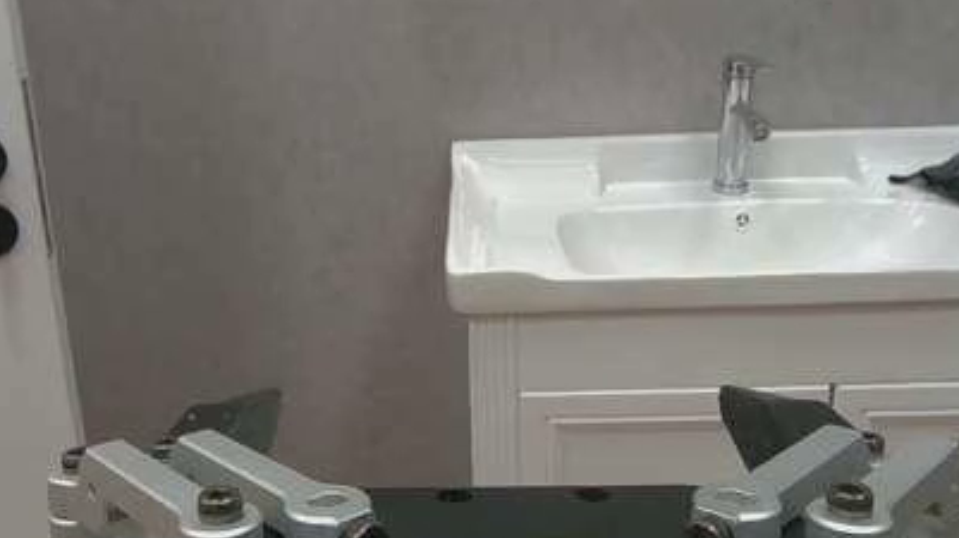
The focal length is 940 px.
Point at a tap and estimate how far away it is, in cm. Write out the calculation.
Position in the image: (744, 127)
Opposite edges: (739, 195), (750, 55)
Size in pixels = √((750 − 739)² + (195 − 55)²) = 140 px
Actual size ≈ 19.8 cm
Depth = focal length × actual size ÷ size in pixels = 940 × 19.8 ÷ 140 = 132.9 cm
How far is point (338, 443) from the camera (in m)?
1.51
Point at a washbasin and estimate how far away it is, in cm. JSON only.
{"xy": [579, 223], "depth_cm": 125.8}
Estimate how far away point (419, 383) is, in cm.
148.6
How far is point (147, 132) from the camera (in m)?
1.39
